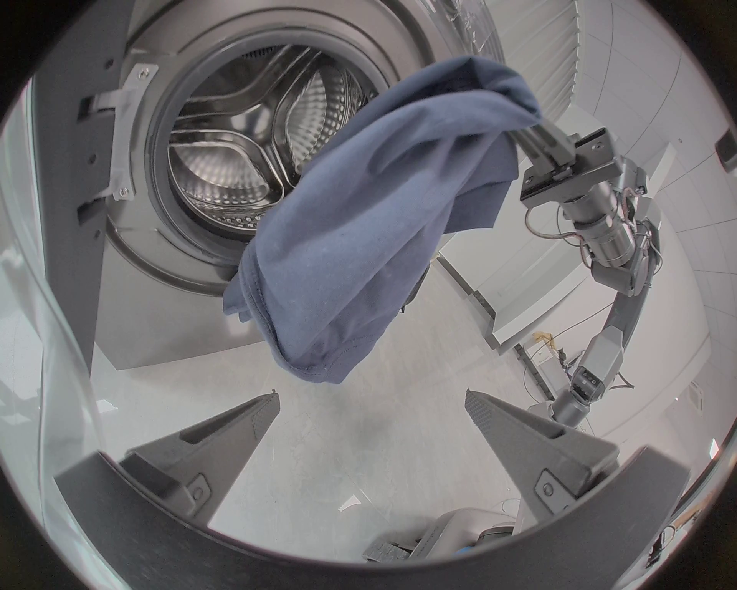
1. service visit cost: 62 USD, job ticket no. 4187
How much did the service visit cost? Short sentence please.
The service visit cost 62 USD.
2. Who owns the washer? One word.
Unknown
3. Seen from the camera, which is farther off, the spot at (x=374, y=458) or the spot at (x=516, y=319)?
the spot at (x=516, y=319)
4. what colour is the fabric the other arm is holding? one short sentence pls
The fabric is a muted greyish blue.
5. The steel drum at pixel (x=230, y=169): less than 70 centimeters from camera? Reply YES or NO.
YES
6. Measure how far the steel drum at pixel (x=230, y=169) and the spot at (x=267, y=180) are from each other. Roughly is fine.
10 centimeters
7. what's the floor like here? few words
pale, smooth indoor floor
